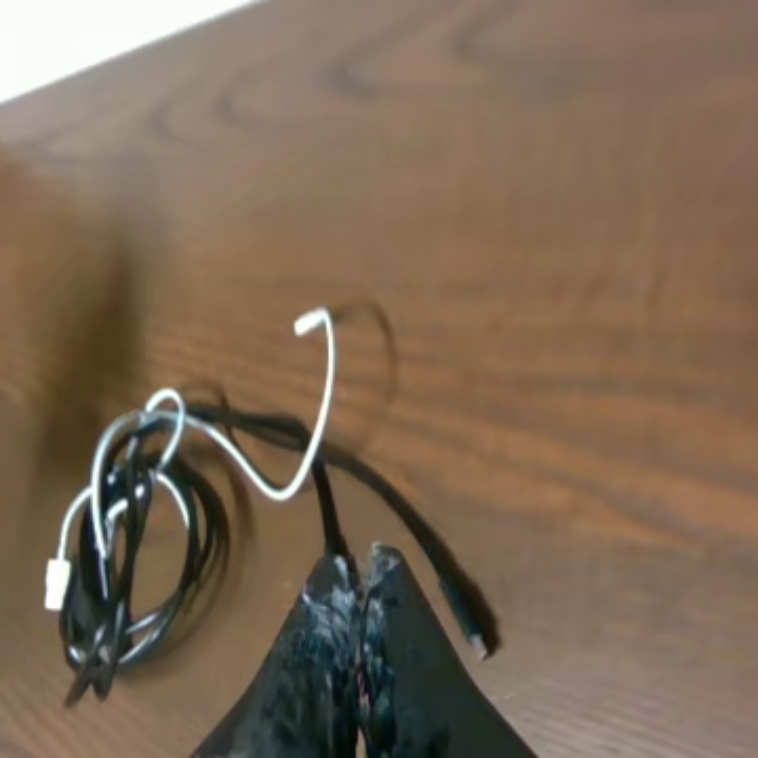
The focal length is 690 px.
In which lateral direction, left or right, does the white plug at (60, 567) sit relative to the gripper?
left
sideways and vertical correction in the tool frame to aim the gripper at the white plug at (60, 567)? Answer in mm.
163 millimeters left / 190 millimeters down
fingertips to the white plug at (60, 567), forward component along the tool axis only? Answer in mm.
around 236 millimeters
